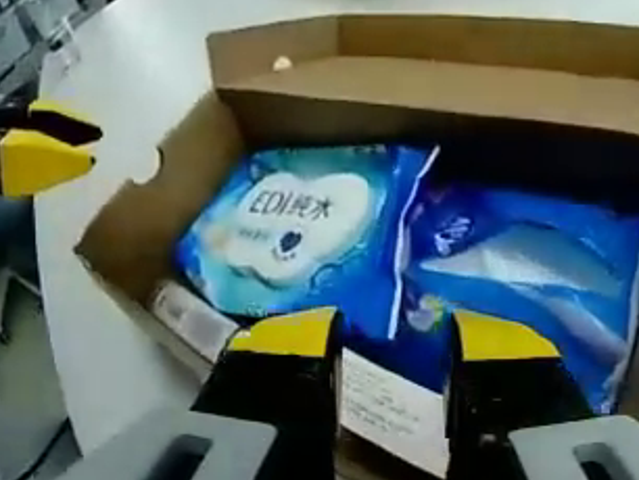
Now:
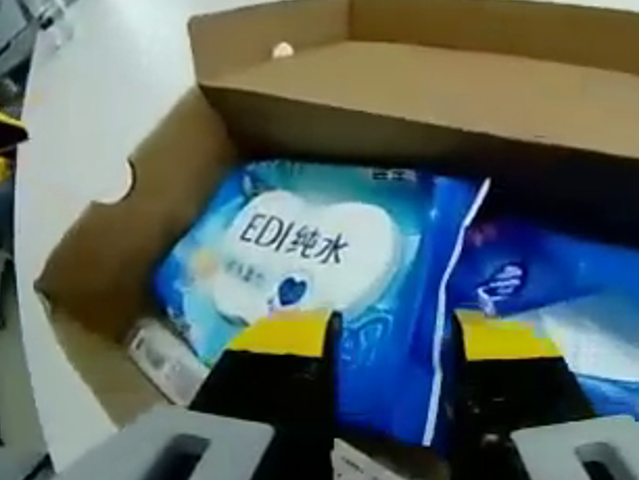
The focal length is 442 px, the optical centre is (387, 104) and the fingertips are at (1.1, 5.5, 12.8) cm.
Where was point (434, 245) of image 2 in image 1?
[397, 194]
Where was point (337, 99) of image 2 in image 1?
[330, 93]
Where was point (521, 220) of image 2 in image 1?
[472, 182]
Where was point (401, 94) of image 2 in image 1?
[375, 90]
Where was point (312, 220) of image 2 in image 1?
[306, 189]
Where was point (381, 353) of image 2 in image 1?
[358, 276]
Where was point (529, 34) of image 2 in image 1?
[492, 44]
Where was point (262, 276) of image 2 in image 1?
[267, 235]
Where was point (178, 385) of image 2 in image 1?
[194, 331]
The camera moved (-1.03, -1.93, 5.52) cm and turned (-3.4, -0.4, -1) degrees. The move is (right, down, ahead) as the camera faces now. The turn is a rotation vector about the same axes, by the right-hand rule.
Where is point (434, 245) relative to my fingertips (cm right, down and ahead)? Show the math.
In image 1: (397, 194)
Lens distortion: small
Corrected for the turn = (397, 194) rotated by (3.4, 0.4, 1) degrees = (399, 167)
Disparity in y = 167 − 245 = -78 px
Pixels from centre = 167 − 104 = 63 px
Depth = (focal length × move down − pixels from centre × move ahead) / disparity = (442 × (-1.93) − 63 × 5.52) / (-78) = (-853.06 − 347.76) / (-78) = -1200.82 / (-78) = 15.4 cm
Right of the camera ≈ 1.7 cm
Down from the camera ≈ 5.1 cm
Offset = (right, down, depth) − fingertips = (1.7, 5.1, 15.4) − (1.1, 5.5, 12.8) = (0.6, -0.4, 2.6) cm
Would closing now pinch that exact spot? no
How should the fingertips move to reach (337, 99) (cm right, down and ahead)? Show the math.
In image 1: (330, 93)
Lens distortion: small
Corrected for the turn = (330, 93) rotated by (3.4, 0.4, 1) degrees = (333, 66)
Disparity in y = 66 − 99 = -33 px
Pixels from centre = 66 − 104 = -38 px
Depth = (focal length × move down − pixels from centre × move ahead) / disparity = (442 × (-1.93) − (-38) × 5.52) / (-33) = (-853.06 − (-209.76)) / (-33) = -643.3 / (-33) = 19.5 cm
Right of the camera = (x − centre x) × depth / focal length = (337 − 387) × 19.5 / 442 = -2.2 cm
Down from the camera = (y − centre y) × depth / focal length = (99 − 104) × 19.5 / 442 = -0.2 cm
Offset = (right, down, depth) − fingertips = (-2.2, -0.2, 19.5) − (1.1, 5.5, 12.8) = (-3.3, -5.7, 6.7) cm
Would closing now pinch that exact spot? no
